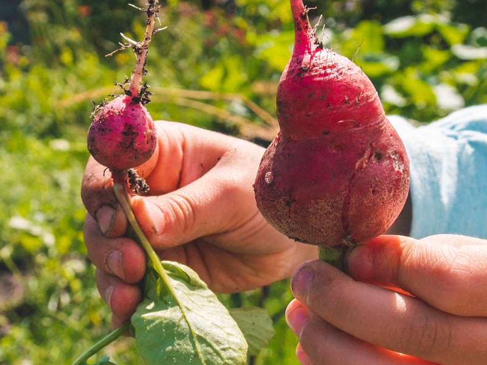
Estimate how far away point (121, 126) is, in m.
0.33
